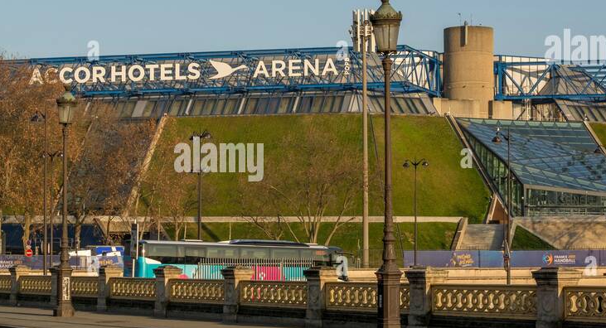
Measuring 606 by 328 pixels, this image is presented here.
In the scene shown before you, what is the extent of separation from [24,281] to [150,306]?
339 inches

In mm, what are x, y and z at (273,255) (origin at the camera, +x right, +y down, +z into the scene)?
(-1605, 5072, 63213)

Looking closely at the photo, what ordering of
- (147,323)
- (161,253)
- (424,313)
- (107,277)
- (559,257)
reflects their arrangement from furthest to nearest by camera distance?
(559,257), (161,253), (107,277), (147,323), (424,313)

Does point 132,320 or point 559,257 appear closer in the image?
point 132,320

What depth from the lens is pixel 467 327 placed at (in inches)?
1038

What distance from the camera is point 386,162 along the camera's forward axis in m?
25.2

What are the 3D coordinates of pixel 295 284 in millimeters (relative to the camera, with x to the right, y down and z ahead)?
(-206, 3332, 31549)

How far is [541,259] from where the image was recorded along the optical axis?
79505mm

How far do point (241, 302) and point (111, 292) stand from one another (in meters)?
7.65

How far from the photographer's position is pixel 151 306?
122ft

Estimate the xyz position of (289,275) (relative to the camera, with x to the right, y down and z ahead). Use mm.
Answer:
(-666, 5607, 57436)

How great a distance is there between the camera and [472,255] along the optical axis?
77456 mm

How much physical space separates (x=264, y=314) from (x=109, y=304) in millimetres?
8725

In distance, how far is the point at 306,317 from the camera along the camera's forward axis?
1213 inches

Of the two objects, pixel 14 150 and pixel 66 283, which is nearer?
pixel 66 283

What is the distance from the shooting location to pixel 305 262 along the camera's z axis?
205 ft

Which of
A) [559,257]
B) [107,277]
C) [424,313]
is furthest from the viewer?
[559,257]

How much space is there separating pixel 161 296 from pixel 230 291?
144 inches

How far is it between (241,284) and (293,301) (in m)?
2.41

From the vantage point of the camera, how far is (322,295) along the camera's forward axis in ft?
99.2

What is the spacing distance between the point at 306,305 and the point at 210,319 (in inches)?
185

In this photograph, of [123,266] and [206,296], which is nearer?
[206,296]

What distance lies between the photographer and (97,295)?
39955 millimetres
